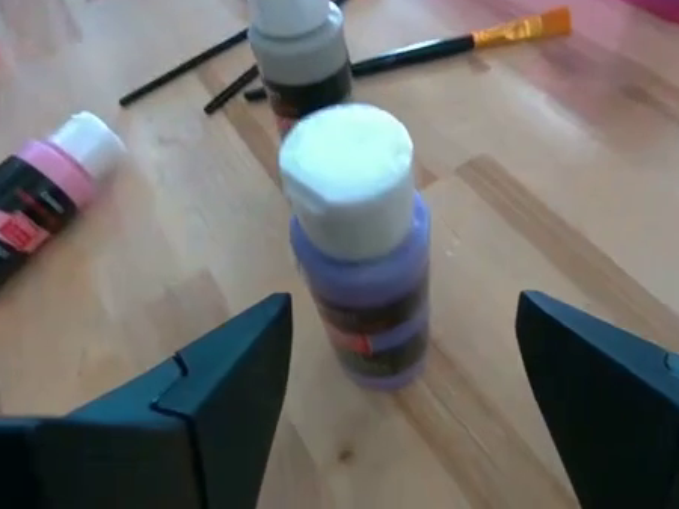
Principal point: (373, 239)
[request] How far is the purple bottle from the fingertips along the camera's axes (x right, y down, z forward)? Express x, y, z in centimeters as the signed offset from the fingertips to it.
[reply] (-1.2, -2.2, -1.6)
